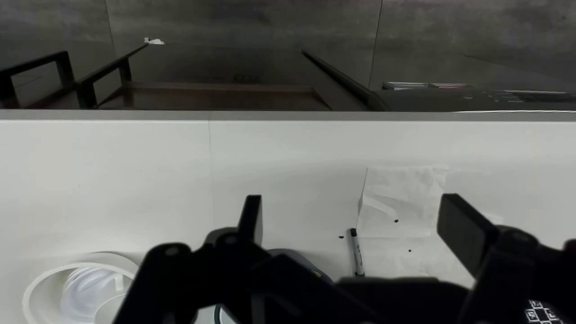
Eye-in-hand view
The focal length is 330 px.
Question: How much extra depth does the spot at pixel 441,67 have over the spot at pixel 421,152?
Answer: ~0.92 m

